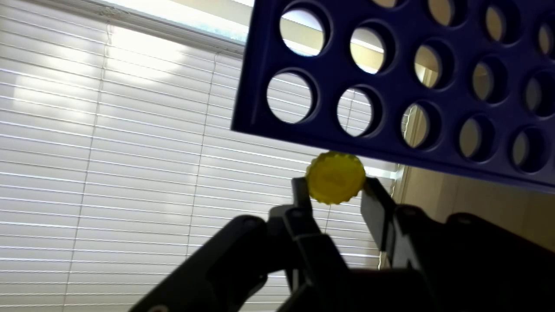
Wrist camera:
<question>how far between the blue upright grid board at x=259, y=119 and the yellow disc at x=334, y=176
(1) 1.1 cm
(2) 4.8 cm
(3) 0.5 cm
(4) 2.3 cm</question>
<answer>2</answer>
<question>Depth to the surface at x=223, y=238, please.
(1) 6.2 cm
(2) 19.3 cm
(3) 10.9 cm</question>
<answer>3</answer>
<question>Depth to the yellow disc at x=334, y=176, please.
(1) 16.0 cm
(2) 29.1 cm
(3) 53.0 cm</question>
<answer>1</answer>
